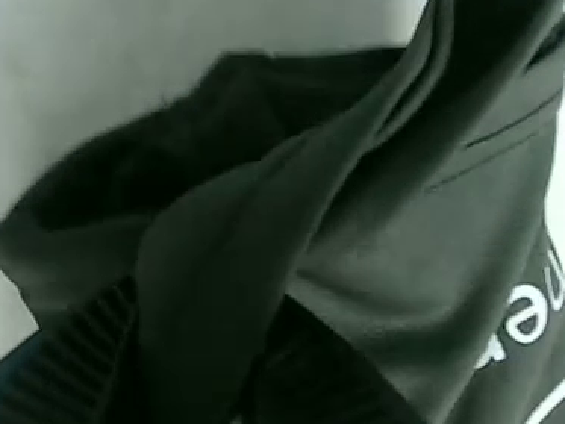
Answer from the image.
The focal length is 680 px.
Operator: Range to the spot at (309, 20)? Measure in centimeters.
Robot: 17.7 cm
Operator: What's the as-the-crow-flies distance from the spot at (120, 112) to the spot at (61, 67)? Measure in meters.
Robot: 0.018 m
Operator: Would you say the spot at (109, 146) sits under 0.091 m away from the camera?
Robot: no
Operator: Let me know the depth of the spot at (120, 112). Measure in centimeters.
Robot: 16.5 cm
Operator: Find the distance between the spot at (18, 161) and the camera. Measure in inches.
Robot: 6.3 in
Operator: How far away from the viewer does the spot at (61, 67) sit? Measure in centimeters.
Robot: 16.0 cm
